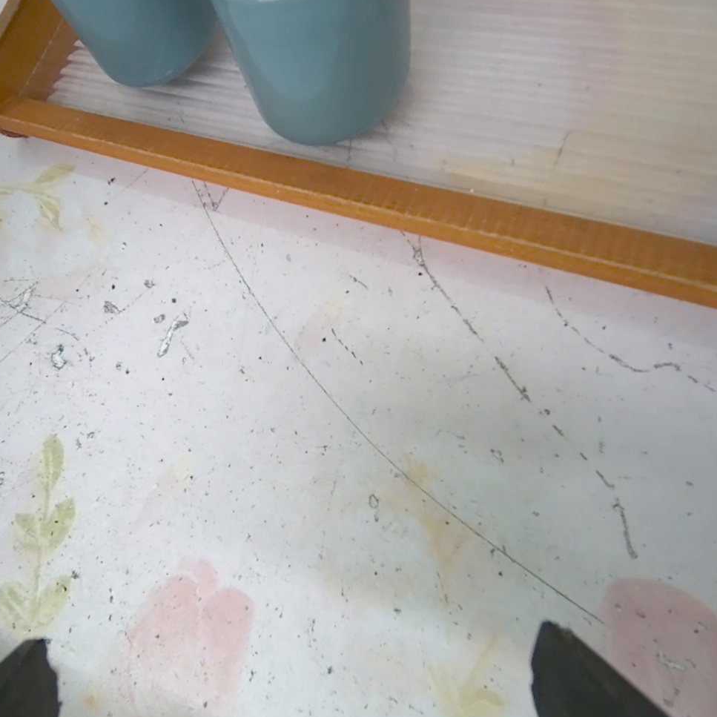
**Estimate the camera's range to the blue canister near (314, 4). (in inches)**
6.5

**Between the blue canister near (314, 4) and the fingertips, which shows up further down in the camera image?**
the fingertips

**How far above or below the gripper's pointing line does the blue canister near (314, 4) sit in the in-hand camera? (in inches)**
up by 4.6

